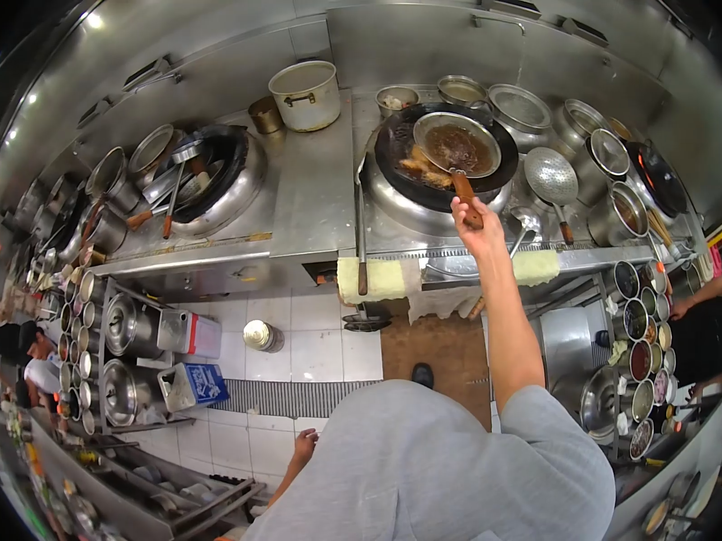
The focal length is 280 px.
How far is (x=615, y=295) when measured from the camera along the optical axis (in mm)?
682

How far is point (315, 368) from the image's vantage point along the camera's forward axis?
5.168ft

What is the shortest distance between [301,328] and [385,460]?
1.448m

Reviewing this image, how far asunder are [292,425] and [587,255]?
1.726m

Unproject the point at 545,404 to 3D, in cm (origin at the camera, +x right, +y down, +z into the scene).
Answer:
(23.6, 17.2, 26.7)

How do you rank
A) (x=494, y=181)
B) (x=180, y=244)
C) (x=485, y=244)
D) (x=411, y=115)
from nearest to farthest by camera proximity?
(x=485, y=244)
(x=494, y=181)
(x=411, y=115)
(x=180, y=244)

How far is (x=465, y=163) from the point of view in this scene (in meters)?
0.803

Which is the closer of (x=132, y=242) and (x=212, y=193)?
(x=212, y=193)

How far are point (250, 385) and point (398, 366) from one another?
0.950m

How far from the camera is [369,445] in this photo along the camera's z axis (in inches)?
11.72

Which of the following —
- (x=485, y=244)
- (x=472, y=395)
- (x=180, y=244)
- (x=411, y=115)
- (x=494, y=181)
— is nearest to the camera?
(x=485, y=244)

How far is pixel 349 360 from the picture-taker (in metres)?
1.555

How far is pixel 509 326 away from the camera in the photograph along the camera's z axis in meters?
0.401

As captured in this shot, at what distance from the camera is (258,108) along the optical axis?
1.164 meters

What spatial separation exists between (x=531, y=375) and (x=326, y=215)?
0.747 meters

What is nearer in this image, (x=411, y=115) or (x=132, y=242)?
(x=411, y=115)

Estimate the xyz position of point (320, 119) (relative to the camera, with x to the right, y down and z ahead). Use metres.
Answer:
(-0.169, -0.620, 1.005)

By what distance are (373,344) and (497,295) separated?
1.204 metres

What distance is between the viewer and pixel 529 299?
148.0 cm

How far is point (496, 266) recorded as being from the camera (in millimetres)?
437

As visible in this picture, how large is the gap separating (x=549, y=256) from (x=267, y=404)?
168.1cm

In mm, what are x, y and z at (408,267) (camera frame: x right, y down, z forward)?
(138, -10, 794)
